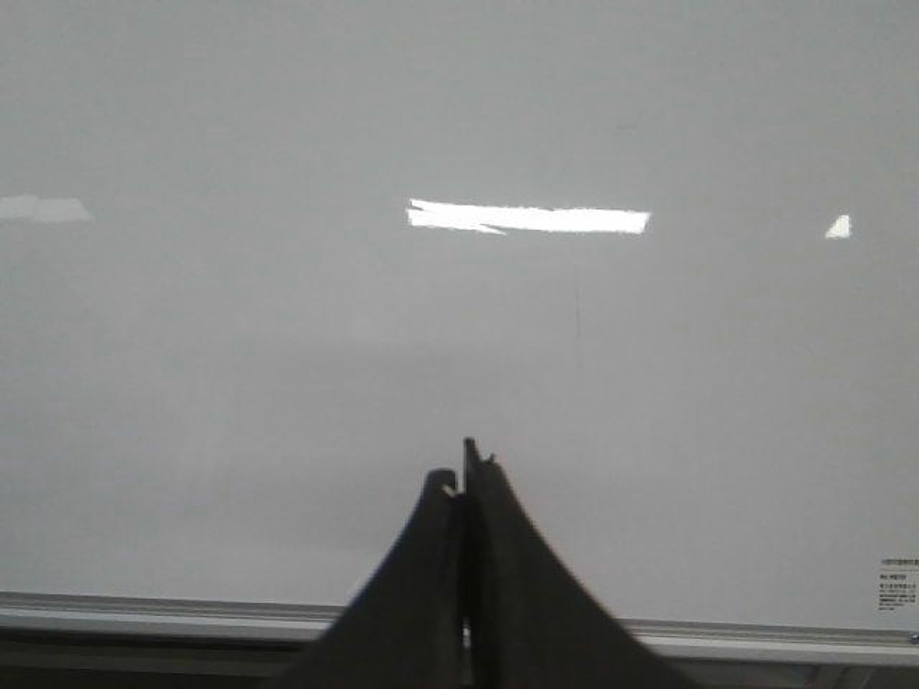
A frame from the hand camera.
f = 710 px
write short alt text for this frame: Dark gripper fingertips in front of a blank whiteboard reflecting overhead light.
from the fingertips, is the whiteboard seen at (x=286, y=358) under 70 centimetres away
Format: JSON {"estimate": true}
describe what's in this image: A mostly blank, glossy whiteboard with bright light reflections and a metal edge along the bottom, seen behind dark, out-of-focus gripper fingers that taper to a point in the lower center.
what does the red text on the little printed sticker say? The text on the sticker is black, not red, and it's too small and blurry to read.
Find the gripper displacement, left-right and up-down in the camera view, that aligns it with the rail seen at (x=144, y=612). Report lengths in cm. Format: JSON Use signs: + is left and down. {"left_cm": 16.5, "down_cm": 19.6}
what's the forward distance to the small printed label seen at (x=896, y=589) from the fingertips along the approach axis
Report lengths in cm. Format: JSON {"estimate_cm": 21.0}
